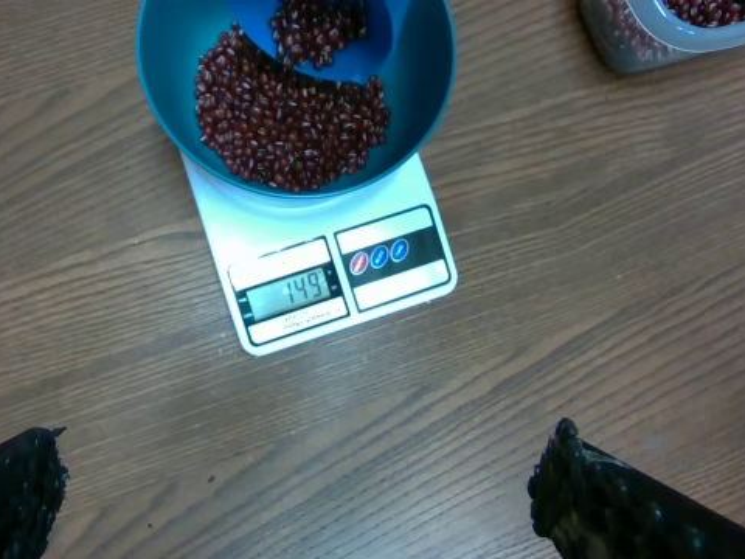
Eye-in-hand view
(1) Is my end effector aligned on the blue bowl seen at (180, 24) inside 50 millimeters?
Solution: nope
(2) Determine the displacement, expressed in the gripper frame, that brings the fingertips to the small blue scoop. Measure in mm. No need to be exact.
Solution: 36 millimeters to the right / 63 millimeters up / 268 millimeters forward
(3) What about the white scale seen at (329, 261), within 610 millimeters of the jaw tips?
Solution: yep
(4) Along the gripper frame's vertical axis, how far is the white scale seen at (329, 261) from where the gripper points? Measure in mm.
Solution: 64 millimeters down
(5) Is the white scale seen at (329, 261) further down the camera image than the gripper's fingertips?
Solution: nope
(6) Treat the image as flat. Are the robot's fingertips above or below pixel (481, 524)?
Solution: above
